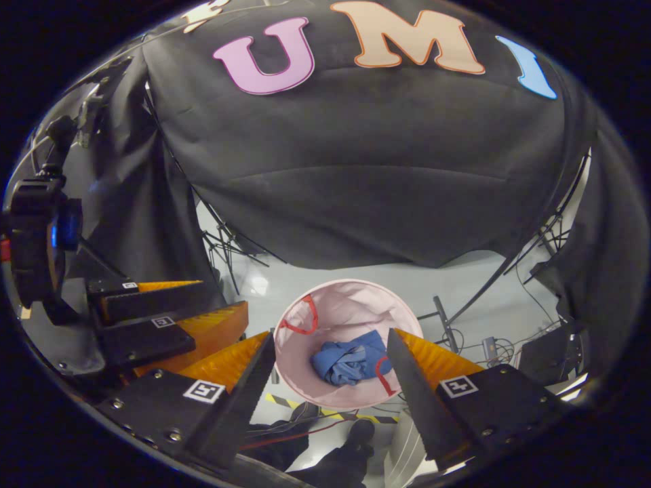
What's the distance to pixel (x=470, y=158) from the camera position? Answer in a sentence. Relative to the camera, pixel (x=470, y=158) sits at a depth of 48.2 centimetres.
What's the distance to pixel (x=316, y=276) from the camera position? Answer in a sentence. Relative to the camera, pixel (x=316, y=276) sits at a depth of 115.6 centimetres.
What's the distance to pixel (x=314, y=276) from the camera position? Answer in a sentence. Relative to the camera, pixel (x=314, y=276) sits at a depth of 115.9 centimetres.
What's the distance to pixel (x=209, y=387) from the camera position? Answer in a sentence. Relative to the camera, pixel (x=209, y=387) sits at a depth of 6.4 centimetres.
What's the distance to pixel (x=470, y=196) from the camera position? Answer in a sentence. Relative to the camera, pixel (x=470, y=196) sits at a depth of 58.2 centimetres.
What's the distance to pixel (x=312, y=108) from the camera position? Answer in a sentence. Relative to the camera, pixel (x=312, y=108) sits at a depth of 46.6 centimetres.
